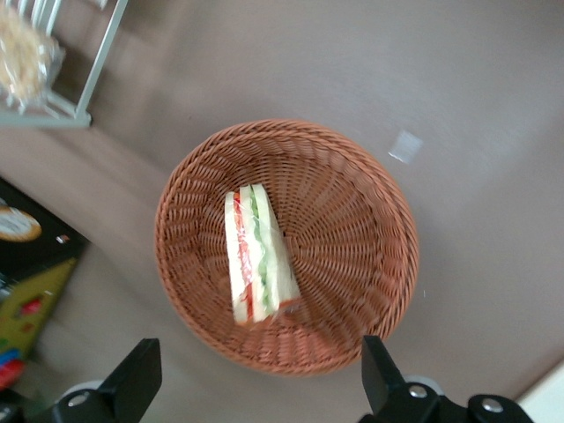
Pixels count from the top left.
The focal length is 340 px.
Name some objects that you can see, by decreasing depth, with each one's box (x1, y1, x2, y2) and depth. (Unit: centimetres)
- white metal rack: [0, 0, 128, 128], 43.7 cm
- black and yellow box: [0, 178, 85, 360], 41.9 cm
- brown wicker basket: [156, 120, 419, 375], 39.9 cm
- plastic food package: [225, 184, 300, 325], 32.7 cm

